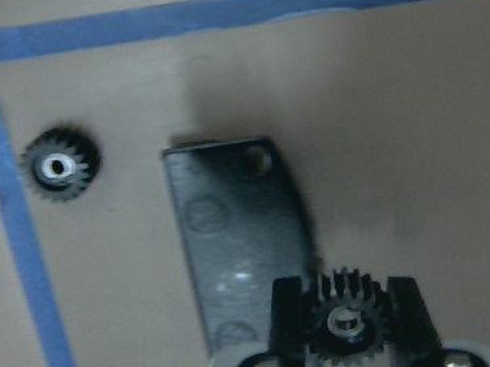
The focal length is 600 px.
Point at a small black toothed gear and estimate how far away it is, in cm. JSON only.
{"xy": [60, 162], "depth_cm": 18.9}
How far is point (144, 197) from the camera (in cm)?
19.4
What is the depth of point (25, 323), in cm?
20.5
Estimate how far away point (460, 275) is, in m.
0.202
